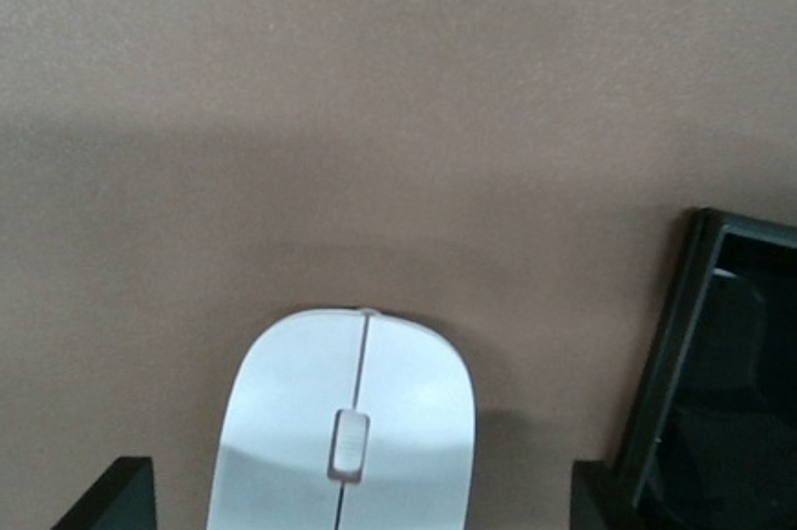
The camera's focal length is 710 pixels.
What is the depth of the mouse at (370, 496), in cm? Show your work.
Actual size ≈ 5.4 cm
Edges: (215, 478), (466, 508)
Size in pixels = √((466 − 215)² + (508 − 478)²) = 253 px
Distance from the camera = focal length × actual size / size in pixels = 710 × 5.4 / 253 = 15.2 cm
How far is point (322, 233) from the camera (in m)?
0.164
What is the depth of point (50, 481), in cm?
17.3
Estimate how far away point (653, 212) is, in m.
0.164
